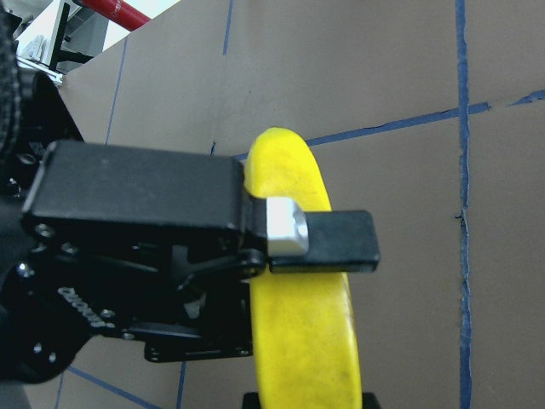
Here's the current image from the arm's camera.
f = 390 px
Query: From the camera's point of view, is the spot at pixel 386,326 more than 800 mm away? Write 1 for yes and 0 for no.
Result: 0
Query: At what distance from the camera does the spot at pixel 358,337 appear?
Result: Looks like 426 mm.
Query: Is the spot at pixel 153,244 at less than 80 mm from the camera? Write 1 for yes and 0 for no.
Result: 0
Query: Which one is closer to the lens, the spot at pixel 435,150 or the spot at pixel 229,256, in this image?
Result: The spot at pixel 229,256 is closest.
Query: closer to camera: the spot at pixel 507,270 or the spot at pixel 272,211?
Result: The spot at pixel 272,211 is closest.
